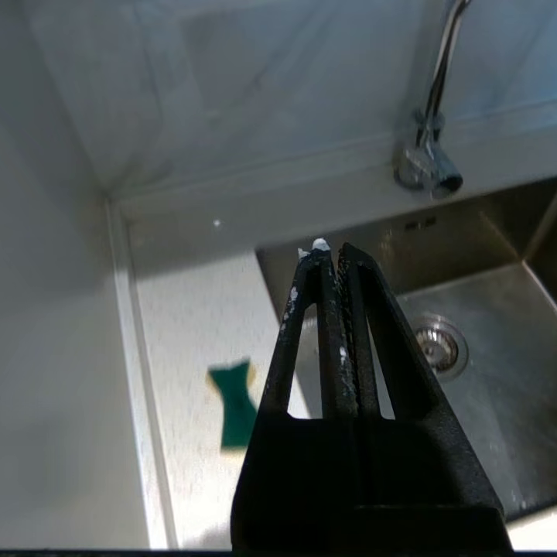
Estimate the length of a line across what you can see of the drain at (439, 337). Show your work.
True span ≈ 11.1 cm
Opposite edges: (427, 313), (458, 374)
Span in pixels = sqrt((458 - 427)^2 + (374 - 313)^2) = 68 px
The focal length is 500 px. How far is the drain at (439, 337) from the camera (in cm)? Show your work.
Distance = focal length * true span / span in pixels = 500 * 11.1 / 68 = 81.6 cm
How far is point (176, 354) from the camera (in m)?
0.566
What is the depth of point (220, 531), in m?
0.472
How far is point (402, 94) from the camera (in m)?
0.668
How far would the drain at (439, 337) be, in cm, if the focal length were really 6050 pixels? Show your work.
Distance = focal length * true span / span in pixels = 6050 * 11.1 / 68 = 987.6 cm
